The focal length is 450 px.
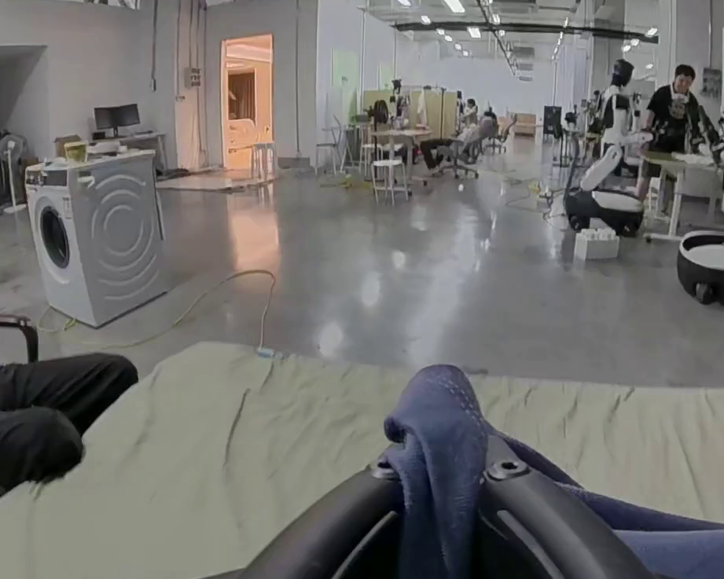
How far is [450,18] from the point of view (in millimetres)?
6506

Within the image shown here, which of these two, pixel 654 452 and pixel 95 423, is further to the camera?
pixel 95 423

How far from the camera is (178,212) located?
4.84 meters

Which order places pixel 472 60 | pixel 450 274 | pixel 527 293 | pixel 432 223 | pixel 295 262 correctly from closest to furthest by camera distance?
pixel 527 293
pixel 450 274
pixel 295 262
pixel 432 223
pixel 472 60

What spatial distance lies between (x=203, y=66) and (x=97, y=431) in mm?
7526

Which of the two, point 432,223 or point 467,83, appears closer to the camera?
point 432,223

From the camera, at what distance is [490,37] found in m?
6.12

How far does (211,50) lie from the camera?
6.64 metres

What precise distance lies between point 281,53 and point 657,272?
6219 millimetres

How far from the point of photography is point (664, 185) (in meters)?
3.35

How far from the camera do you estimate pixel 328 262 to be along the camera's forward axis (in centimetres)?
318.8

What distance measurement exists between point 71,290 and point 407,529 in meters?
2.61

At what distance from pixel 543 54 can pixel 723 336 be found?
5839mm

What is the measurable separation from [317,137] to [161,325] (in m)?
5.08

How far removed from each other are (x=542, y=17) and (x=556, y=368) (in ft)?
22.07

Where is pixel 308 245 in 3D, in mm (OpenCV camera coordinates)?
(-436, -349, 3609)

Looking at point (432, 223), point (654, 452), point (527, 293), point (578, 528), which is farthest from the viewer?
point (432, 223)

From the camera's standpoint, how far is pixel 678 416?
0.71 metres

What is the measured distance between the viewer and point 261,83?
6763 mm

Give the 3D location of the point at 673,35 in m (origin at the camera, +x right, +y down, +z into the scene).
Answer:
(3.770, -3.155, 3.992)

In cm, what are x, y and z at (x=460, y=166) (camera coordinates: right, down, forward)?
(139.7, -177.6, 619.1)

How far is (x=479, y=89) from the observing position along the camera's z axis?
6468 millimetres

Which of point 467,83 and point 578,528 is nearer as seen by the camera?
point 578,528
